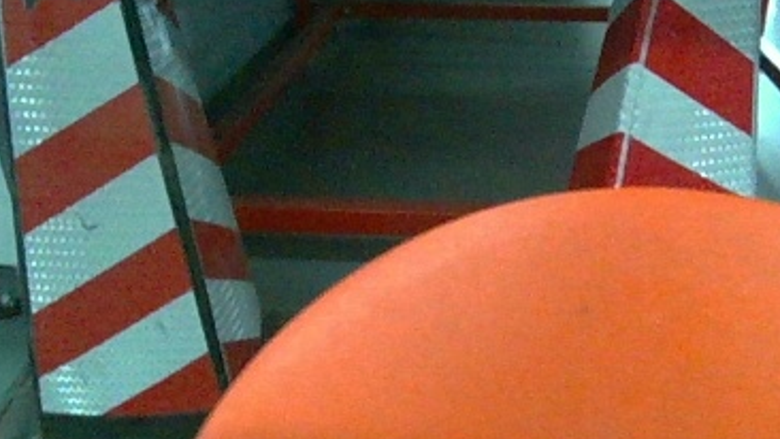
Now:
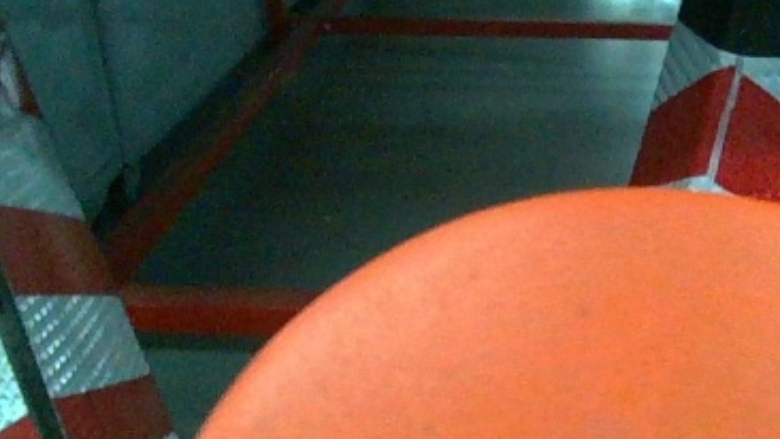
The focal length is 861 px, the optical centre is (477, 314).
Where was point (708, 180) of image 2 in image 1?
[640, 65]
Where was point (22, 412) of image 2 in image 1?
[171, 226]
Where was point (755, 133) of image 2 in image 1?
[670, 33]
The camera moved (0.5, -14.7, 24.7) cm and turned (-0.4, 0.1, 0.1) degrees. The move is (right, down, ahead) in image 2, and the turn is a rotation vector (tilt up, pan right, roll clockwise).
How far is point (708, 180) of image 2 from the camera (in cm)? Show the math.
Same point in image 1: (640, 65)
Lens distortion: small
With the camera's turn undone = (640, 65) rotated by (0.4, -0.1, -0.1) degrees = (638, 58)
Disparity in y = 58 - 180 = -122 px
Pixels from centre = 58 - 314 = -256 px
Depth = (focal length · move down - pixels from centre · move ahead) / disparity = (861 · (-14.7) - (-256) · 24.7) / (-122) = (-12656.7 - (-6323.2)) / (-122) = -6333.5 / (-122) = 51.9 cm
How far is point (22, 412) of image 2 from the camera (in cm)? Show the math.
Same point in image 1: (171, 226)
Lens distortion: small
With the camera's turn undone = (171, 226) rotated by (0.4, -0.1, -0.1) degrees = (169, 220)
Disparity in y = 220 - 412 = -192 px
Pixels from centre = 220 - 314 = -94 px
Depth = (focal length · move down - pixels from centre · move ahead) / disparity = (861 · (-14.7) - (-94) · 24.7) / (-192) = (-12656.7 - (-2321.8)) / (-192) = -10334.9 / (-192) = 53.8 cm
